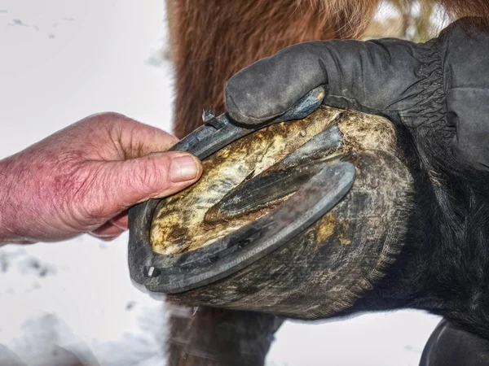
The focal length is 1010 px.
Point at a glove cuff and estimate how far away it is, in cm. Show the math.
Pixel: (428, 89)
Edge pixels: (425, 126), (432, 39)
Size in pixels = sqrt((432 - 425)^2 + (126 - 39)^2) = 87 px
True size ≈ 5.5 cm
Depth = focal length * true size / size in pixels = 1010 * 5.5 / 87 = 63.9 cm
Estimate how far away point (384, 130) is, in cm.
61.8
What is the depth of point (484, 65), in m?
0.611
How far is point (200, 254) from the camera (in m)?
0.592
